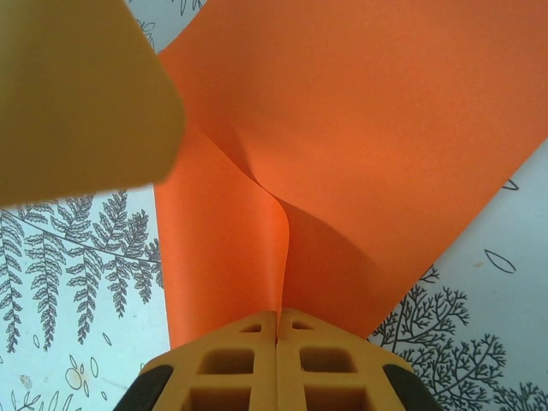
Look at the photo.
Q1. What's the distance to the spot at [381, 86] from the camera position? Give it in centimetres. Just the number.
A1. 9

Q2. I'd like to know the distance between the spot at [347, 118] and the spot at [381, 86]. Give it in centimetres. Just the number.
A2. 1

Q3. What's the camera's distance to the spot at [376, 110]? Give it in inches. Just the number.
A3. 3

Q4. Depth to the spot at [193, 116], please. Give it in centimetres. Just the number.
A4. 11

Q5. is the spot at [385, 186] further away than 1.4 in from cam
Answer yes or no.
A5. Yes.

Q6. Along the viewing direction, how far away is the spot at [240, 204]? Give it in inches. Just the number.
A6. 4

